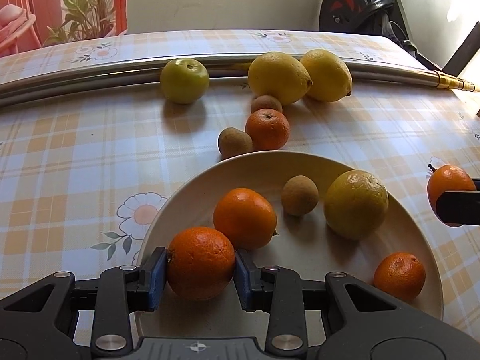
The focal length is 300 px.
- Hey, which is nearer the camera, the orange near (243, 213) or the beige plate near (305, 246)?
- the orange
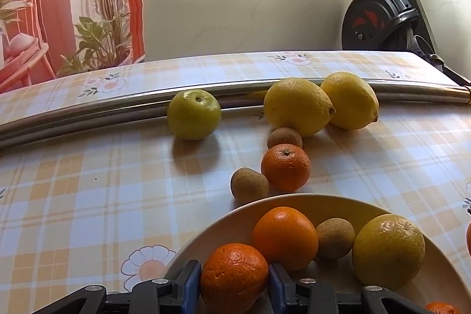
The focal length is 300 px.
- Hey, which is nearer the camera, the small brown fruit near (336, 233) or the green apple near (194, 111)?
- the small brown fruit
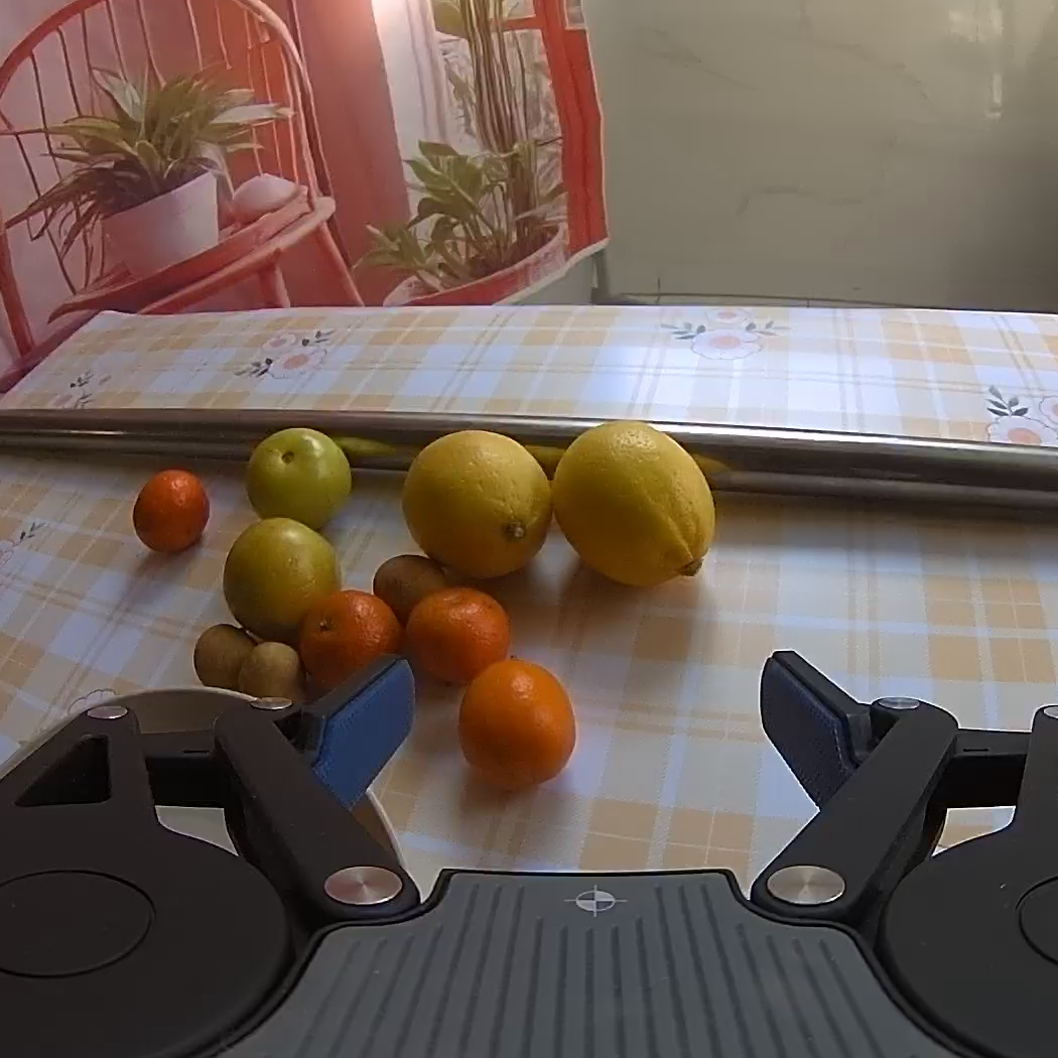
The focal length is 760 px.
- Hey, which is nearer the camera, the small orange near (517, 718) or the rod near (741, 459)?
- the small orange
